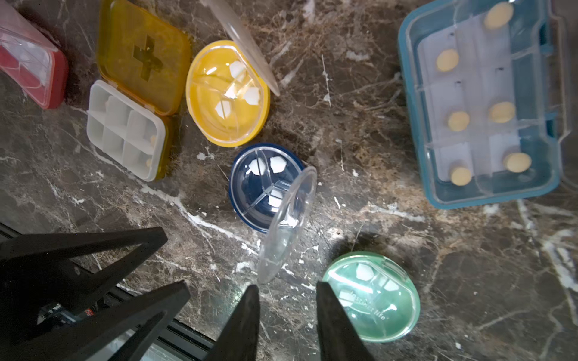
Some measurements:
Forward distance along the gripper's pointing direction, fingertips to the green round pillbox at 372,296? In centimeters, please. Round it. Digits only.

5

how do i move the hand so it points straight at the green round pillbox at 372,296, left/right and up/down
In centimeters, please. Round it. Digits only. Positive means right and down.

[+7, +7]

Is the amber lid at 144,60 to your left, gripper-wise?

yes

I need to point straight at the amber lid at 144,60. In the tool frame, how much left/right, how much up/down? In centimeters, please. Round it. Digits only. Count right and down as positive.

[-14, -10]

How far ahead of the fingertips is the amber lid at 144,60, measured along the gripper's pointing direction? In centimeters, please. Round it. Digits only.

16

